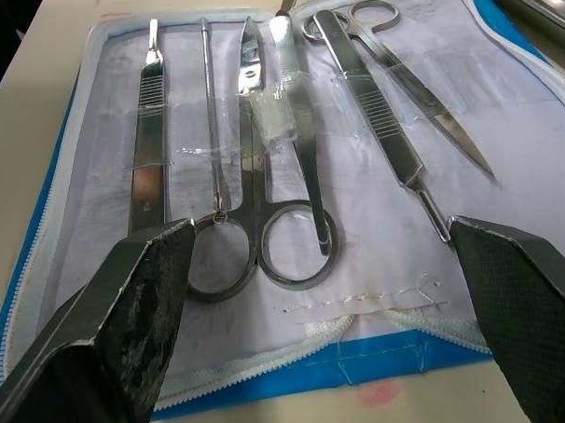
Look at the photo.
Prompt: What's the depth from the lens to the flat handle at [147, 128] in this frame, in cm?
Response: 12.4 cm

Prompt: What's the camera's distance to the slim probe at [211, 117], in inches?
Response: 4.9 in

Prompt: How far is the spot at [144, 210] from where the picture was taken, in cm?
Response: 10.5 cm

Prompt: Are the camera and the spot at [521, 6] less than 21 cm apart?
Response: Yes

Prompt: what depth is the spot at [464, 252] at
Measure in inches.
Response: 3.6 in

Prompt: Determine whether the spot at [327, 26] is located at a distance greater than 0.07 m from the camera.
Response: Yes

